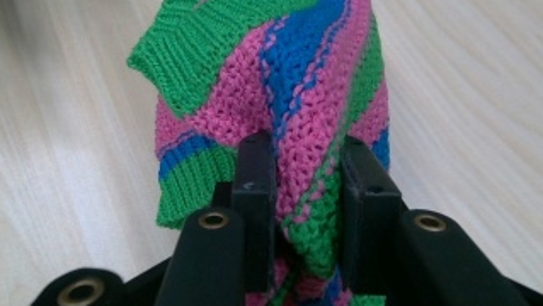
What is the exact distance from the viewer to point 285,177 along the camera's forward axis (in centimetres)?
8.6

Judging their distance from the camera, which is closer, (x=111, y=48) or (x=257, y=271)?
(x=257, y=271)

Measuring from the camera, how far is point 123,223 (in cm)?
19.8

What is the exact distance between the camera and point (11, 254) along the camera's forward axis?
0.190m

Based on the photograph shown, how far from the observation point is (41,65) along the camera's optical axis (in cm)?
23.1

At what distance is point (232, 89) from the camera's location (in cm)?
10.1

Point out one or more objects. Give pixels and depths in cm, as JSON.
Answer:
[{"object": "table", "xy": [497, 58], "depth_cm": 24.6}, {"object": "sock", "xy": [295, 50], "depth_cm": 9.2}]

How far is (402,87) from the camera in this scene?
0.234 m

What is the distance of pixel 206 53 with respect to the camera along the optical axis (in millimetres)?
104

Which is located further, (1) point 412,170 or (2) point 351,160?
(1) point 412,170

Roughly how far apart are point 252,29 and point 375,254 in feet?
0.208

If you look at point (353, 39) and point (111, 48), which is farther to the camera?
point (111, 48)

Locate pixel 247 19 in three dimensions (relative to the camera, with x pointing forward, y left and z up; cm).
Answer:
(10.2, 0.7, 3.7)

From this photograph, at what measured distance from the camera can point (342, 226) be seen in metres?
0.086

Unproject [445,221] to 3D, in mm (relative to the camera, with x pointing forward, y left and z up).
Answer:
(70, -32, -13)

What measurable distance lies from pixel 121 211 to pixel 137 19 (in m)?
0.132

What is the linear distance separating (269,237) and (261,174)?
13 millimetres

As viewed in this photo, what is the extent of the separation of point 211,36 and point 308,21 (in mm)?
28
